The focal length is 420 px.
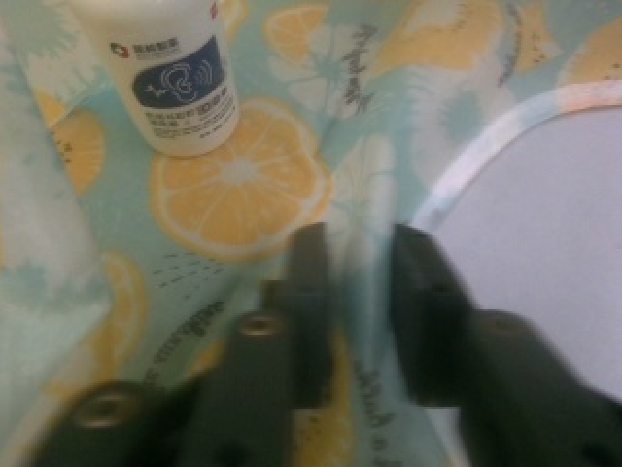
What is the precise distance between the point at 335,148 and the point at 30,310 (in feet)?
0.267

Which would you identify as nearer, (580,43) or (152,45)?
(152,45)

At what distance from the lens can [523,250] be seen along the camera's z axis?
11.6cm

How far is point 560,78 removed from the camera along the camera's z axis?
0.128 m

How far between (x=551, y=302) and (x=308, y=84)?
93mm

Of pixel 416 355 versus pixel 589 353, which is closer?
pixel 416 355

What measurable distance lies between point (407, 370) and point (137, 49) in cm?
8.4

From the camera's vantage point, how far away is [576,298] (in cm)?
11.5

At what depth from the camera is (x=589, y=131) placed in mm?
123

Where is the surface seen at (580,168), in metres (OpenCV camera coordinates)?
(0.074, -0.018, 0.114)

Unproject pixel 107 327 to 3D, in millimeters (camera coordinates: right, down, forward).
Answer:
(-45, 21, 93)

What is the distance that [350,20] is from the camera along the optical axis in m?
0.145

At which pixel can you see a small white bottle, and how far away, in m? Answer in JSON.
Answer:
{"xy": [170, 72], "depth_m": 0.087}

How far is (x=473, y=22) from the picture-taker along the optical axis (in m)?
0.125

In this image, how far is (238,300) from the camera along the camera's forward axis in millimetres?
96

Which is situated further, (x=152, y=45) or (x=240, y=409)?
(x=152, y=45)

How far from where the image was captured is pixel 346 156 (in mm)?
110

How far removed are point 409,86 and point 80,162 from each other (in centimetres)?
9.0
